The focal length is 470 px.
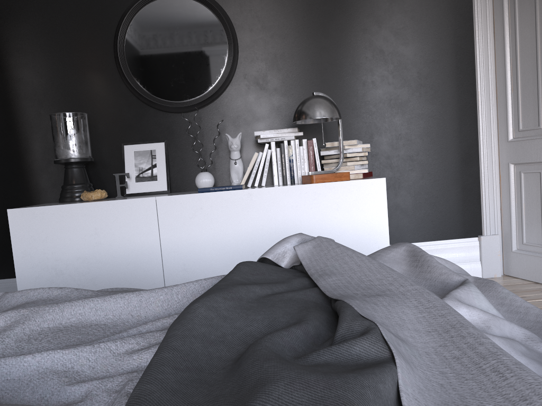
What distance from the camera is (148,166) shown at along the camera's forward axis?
11.6ft

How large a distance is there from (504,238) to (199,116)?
2.58m

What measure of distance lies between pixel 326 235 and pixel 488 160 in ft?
5.20

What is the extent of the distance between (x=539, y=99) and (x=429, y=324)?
10.2 ft

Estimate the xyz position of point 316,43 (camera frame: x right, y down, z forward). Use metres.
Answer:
(0.35, -1.29, 3.57)

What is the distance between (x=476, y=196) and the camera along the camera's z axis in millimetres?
3720

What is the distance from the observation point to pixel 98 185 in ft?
11.8

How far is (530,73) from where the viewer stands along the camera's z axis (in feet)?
11.0

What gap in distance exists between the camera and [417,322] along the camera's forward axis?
2.73 feet

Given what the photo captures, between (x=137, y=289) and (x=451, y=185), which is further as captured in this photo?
(x=451, y=185)

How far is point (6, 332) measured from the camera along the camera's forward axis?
2.97 feet

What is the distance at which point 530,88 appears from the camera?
3372 mm

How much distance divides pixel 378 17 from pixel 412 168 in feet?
3.88

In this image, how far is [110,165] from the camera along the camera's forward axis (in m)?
3.58

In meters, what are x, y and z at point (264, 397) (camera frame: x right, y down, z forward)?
(-0.01, 0.19, 0.47)

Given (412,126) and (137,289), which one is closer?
(137,289)

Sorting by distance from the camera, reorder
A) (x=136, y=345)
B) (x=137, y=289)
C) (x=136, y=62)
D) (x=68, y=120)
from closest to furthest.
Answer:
(x=136, y=345) < (x=137, y=289) < (x=68, y=120) < (x=136, y=62)

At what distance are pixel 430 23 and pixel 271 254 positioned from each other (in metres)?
2.88

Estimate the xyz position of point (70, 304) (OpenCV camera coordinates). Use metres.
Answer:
(-0.44, 0.20, 1.03)

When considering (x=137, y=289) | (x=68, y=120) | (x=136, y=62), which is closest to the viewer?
(x=137, y=289)

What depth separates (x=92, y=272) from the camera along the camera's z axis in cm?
299

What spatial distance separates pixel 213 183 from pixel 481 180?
6.90ft

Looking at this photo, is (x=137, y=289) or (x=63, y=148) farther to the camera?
(x=63, y=148)
